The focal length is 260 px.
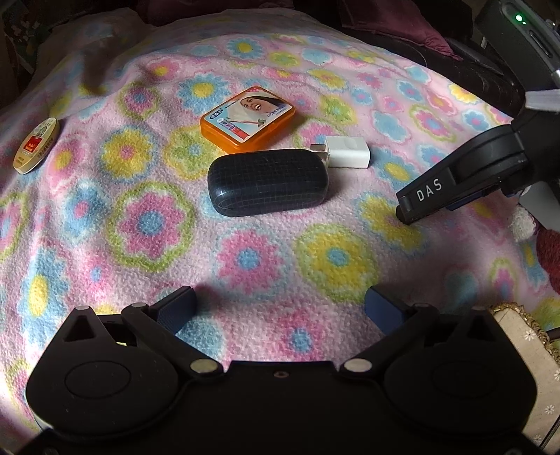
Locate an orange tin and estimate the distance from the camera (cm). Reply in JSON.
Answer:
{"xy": [247, 118], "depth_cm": 22.0}

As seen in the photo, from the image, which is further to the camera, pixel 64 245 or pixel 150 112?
pixel 150 112

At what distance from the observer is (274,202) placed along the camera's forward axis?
17.0cm

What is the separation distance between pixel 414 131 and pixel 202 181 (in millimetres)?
261

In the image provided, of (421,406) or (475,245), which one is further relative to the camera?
(475,245)

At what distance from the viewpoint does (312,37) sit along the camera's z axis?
0.404 m

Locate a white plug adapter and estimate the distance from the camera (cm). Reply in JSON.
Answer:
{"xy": [346, 152], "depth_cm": 22.2}

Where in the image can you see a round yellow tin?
[35, 145]

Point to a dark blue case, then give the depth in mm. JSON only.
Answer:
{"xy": [267, 181], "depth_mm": 167}

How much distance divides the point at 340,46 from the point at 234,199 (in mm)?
433

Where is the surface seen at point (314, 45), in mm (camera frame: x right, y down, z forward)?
(59, -337, 393)

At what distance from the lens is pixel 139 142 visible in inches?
8.11

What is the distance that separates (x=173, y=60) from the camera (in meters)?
0.271

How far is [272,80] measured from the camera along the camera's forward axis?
278mm

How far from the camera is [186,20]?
0.600 m

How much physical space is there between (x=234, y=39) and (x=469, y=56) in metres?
1.674

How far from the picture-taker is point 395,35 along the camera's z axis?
80.4 centimetres

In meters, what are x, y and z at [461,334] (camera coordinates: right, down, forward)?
(0.058, 0.035, 0.065)

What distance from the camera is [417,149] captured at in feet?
0.884

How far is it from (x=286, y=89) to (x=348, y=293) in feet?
0.803

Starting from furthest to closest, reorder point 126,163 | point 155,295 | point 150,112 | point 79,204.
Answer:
point 150,112, point 126,163, point 79,204, point 155,295
